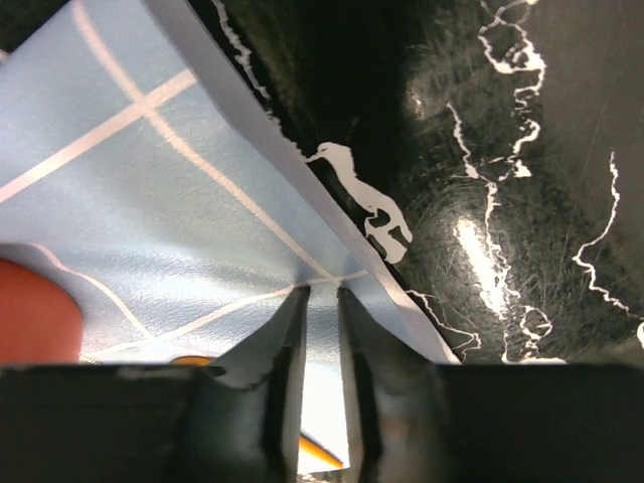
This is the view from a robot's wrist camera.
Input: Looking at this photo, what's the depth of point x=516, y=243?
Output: 13.0 cm
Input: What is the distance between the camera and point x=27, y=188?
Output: 11.0 cm
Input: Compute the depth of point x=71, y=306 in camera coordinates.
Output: 14.8 cm
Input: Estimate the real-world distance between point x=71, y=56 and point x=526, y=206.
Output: 12.4 cm
